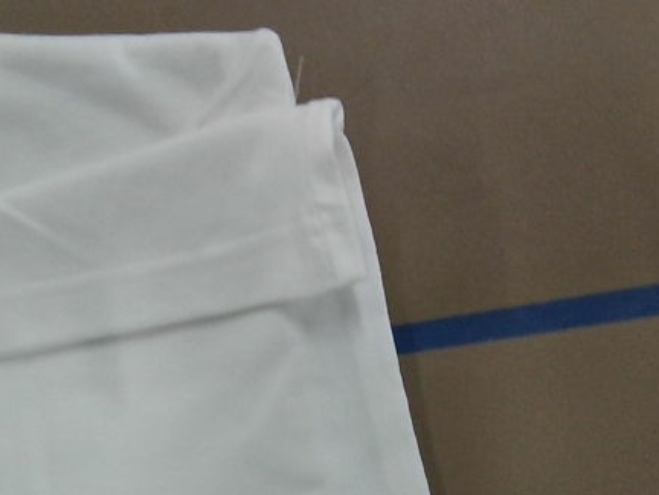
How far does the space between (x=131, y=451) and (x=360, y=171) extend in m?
0.123

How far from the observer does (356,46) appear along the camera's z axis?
9.23 inches

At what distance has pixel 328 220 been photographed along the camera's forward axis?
8.97 inches

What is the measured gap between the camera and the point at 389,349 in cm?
22.7

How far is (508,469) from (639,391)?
4.7cm

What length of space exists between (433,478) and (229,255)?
0.099m

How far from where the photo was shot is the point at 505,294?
23.0 centimetres

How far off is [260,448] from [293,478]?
0.049 feet

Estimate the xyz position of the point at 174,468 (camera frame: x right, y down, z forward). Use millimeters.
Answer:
(-52, 75, 236)

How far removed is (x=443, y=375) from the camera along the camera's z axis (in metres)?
0.231

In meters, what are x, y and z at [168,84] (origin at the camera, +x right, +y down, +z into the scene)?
(-0.055, -0.055, 0.237)

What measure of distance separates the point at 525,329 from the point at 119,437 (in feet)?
0.459

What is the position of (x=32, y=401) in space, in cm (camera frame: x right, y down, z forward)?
(-10.4, 5.4, 24.1)

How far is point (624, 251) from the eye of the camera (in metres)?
0.227

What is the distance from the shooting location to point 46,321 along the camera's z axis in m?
0.241

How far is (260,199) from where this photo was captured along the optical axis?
9.14 inches

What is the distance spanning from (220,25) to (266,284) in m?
0.090

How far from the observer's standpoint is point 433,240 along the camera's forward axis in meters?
0.232
